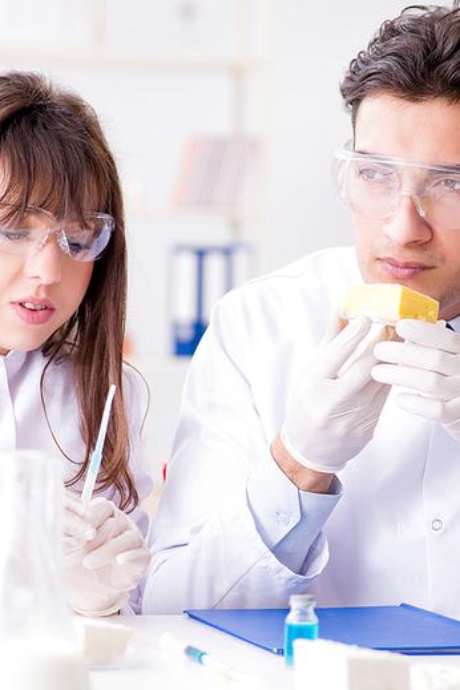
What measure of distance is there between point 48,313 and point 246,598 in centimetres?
56

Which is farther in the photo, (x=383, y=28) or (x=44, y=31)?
(x=44, y=31)

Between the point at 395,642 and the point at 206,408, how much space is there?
75 cm

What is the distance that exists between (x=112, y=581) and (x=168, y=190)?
10.3 ft

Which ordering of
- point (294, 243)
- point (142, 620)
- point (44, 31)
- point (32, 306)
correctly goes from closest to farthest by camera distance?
point (142, 620)
point (32, 306)
point (44, 31)
point (294, 243)

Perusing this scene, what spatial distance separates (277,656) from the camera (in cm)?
116

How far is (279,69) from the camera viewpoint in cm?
450

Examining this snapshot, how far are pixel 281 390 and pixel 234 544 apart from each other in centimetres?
40

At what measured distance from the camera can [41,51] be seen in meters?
3.70

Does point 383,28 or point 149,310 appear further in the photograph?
point 149,310

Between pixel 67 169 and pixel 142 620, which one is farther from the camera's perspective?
pixel 67 169

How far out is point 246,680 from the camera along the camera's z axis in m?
1.02

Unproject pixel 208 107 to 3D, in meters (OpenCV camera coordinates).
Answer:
(-0.09, -1.03, 4.47)

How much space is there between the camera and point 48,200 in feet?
5.48

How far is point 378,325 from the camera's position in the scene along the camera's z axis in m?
1.57

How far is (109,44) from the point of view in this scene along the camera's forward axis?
435cm

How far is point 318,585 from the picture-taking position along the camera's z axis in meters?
1.77

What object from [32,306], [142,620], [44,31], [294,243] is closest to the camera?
[142,620]

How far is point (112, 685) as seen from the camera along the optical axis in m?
1.02

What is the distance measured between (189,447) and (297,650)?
2.98 feet

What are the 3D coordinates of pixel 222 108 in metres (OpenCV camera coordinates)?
(-0.03, -1.03, 4.49)

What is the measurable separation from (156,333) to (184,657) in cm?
331

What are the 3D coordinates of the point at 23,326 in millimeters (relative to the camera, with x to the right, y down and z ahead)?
(-336, -30, 1678)
